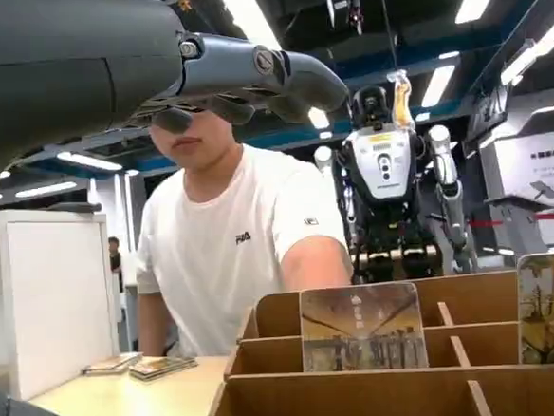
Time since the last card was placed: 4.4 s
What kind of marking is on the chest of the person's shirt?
Small dark lettering

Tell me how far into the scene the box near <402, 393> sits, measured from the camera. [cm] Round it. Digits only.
16

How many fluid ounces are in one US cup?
8 fluid ounces

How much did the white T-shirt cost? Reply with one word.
Unknown

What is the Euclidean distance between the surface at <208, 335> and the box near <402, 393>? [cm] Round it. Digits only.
65

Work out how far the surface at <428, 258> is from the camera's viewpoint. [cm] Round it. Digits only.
221

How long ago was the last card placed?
The last card was placed 4.4 seconds ago.

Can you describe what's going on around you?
A person in a white T-shirt is at a table, reaching an arm behind a divided cardboard box that has picture cards in it. A dark robotic hand stretches across the top of the view, and more cards lie in stacks on the table. Behind the person, a black and white humanoid robot stands in a large room with bright strip lights.

